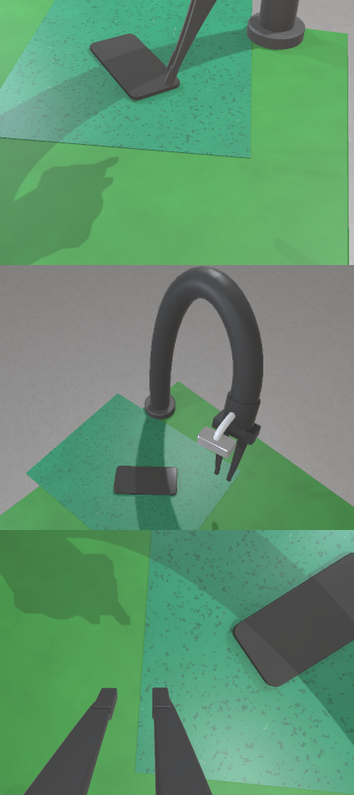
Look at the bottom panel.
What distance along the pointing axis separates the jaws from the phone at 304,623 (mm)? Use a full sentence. Projected onto the approach axis, the distance from the fingertips to the phone at 304,623 comes to 98mm.
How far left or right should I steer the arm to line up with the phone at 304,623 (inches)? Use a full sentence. The left/right displacement of the phone at 304,623 relative to the tool tip is 6.6in right.
